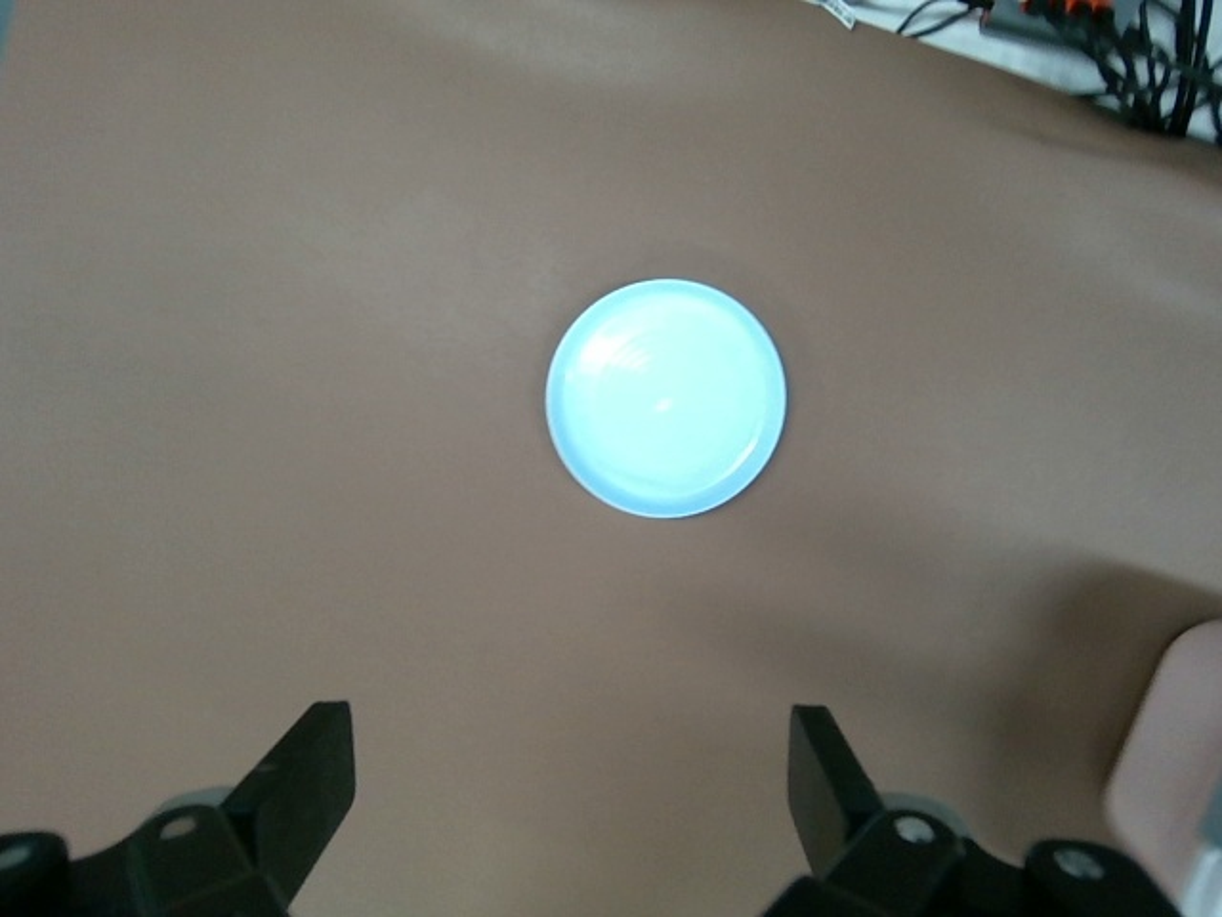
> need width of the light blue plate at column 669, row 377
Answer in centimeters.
approximately 18.7 cm
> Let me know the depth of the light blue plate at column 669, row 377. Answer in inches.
approximately 23.4 in
